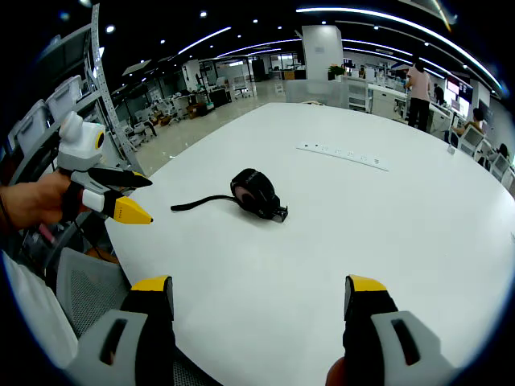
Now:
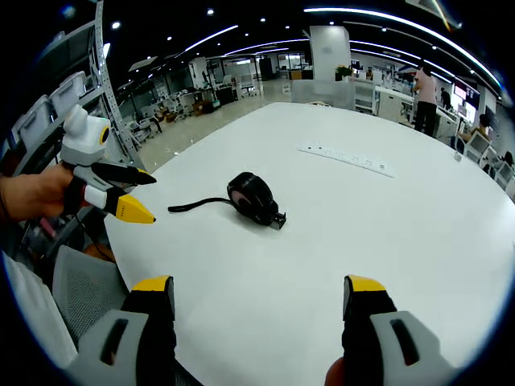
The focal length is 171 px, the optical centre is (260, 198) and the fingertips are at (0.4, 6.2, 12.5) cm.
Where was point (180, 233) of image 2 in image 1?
[181, 232]
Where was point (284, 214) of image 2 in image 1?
[286, 207]
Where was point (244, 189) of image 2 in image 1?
[247, 184]
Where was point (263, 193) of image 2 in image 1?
[266, 188]
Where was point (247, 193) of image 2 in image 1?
[251, 188]
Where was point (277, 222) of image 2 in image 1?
[279, 215]
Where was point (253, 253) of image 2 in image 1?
[255, 250]
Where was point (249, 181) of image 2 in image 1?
[252, 177]
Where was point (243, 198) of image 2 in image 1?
[247, 193]
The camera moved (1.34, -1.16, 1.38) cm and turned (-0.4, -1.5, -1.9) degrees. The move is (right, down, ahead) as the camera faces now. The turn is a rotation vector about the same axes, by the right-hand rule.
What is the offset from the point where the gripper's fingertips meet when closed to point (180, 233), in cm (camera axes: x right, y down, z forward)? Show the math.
Match in image 1: (181, 232)
Lens distortion: small
Corrected for the turn = (181, 232) rotated by (0.4, 1.5, 1.9) degrees = (185, 228)
Parallax in x = 185 - 180 = 5 px, too small to triangulate
Estimated depth ≈ 32.9 cm
Right of the camera ≈ -17.0 cm
Down from the camera ≈ 7.5 cm
From the fingertips = (right, down, depth) - fingertips = (-17.0, 7.5, 32.9) - (0.4, 6.2, 12.5) = (-17.4, 1.3, 20.4) cm
Would closing now pinch that exact spot? no
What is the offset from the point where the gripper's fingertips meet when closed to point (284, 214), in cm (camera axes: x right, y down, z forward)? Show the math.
Match in image 1: (286, 207)
Lens distortion: small
Corrected for the turn = (286, 207) rotated by (0.4, 1.5, 1.9) degrees = (290, 207)
Parallax in y = 207 - 214 = -7 px, too small to triangulate
Estimated depth ≈ 30.3 cm
Right of the camera = (x - centre x) × depth / focal length = (284 - 260) × 30.3 / 171 = 4.3 cm
Down from the camera = (y - centre y) × depth / focal length = (214 - 198) × 30.3 / 171 = 2.8 cm
From the fingertips = (right, down, depth) - fingertips = (4.3, 2.8, 30.3) - (0.4, 6.2, 12.5) = (3.9, -3.4, 17.8) cm
Would closing now pinch that exact spot? no
